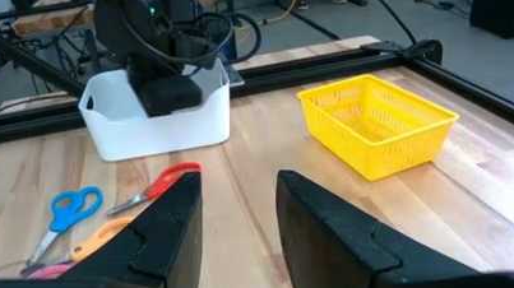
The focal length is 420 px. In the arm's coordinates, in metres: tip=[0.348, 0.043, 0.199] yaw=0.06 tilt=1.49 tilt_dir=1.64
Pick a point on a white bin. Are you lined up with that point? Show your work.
White bin: at (130, 134)
Spot straight below the gripper: below the picture
Gap right in the picture: about -0.136 m
Gap up in the picture: about 0.384 m
Picture right, in the arm's axes = (cos(yaw), sin(yaw)) = (cos(0.06), sin(0.06)) = (0.998, 0.060)
Picture up, in the arm's axes = (-sin(yaw), cos(yaw)) = (-0.060, 0.998)
Move = gap right * picture right + gap up * picture up = -0.136 * (0.998, 0.060) + 0.384 * (-0.060, 0.998) = (-0.159, 0.375) m
Target = tip + move = (0.348, 0.043) + (-0.159, 0.375) = (0.189, 0.418) m
Length of the move = sqrt((-0.159)^2 + 0.375^2) = 0.407 m
Lined up (within 0.02 m)? 0.407 >= 0.02, so no
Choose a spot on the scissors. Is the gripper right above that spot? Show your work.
Scissors: at (69, 209)
Spot straight below the gripper: below the picture
Gap right in the picture: about -0.200 m
Gap up in the picture: about 0.288 m
Picture right, in the arm's axes = (cos(yaw), sin(yaw)) = (cos(0.06), sin(0.06)) = (0.998, 0.060)
Picture up, in the arm's axes = (-sin(yaw), cos(yaw)) = (-0.060, 0.998)
Move = gap right * picture right + gap up * picture up = -0.200 * (0.998, 0.060) + 0.288 * (-0.060, 0.998) = (-0.217, 0.275) m
Target = tip + move = (0.348, 0.043) + (-0.217, 0.275) = (0.131, 0.318) m
Length of the move = sqrt((-0.217)^2 + 0.275^2) = 0.350 m
Lined up (within 0.02 m)? 0.350 >= 0.02, so no
